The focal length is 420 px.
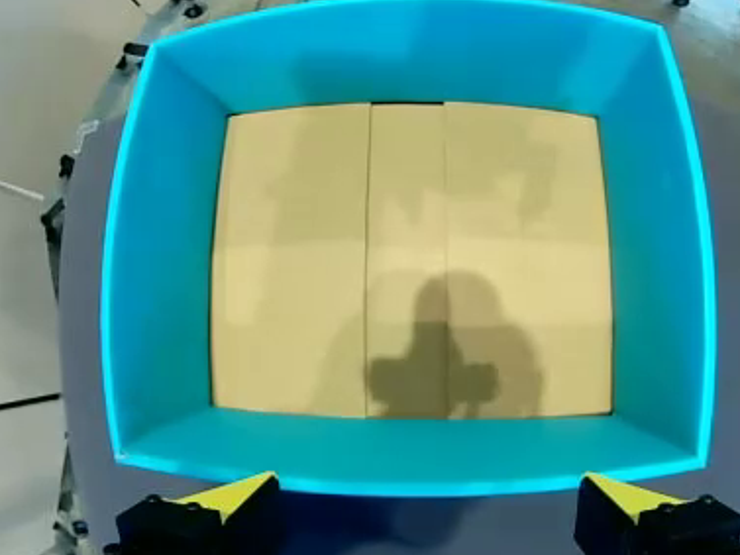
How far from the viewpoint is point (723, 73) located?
3.488 ft

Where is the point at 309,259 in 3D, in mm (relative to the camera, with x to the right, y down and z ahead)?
(-52, -16, 355)

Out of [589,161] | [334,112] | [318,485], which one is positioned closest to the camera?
[318,485]

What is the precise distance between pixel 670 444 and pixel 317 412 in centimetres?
27.6

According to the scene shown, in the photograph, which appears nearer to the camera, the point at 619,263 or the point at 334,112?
the point at 619,263

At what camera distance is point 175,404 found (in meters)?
0.296

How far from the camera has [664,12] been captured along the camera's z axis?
112.9 centimetres

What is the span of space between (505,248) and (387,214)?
0.337ft

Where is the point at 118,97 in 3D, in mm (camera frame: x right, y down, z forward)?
(-1063, -766, 1378)

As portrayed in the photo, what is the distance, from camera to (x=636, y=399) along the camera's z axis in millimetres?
259

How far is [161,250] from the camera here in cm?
29.2

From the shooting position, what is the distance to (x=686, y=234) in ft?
0.657

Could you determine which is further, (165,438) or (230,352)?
(230,352)

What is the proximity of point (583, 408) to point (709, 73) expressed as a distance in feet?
5.413

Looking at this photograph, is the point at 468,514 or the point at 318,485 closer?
the point at 318,485

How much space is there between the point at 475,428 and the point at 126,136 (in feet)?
1.099

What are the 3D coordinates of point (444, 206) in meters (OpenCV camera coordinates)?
(0.062, -0.060, 0.344)

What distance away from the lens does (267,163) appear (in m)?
0.371

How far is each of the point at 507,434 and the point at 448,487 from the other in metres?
0.099

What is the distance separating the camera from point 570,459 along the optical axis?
0.672 feet

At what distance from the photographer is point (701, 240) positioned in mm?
183

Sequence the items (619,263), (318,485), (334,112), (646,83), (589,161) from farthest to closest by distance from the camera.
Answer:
(334,112), (589,161), (619,263), (646,83), (318,485)

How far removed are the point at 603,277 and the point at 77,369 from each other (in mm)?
559
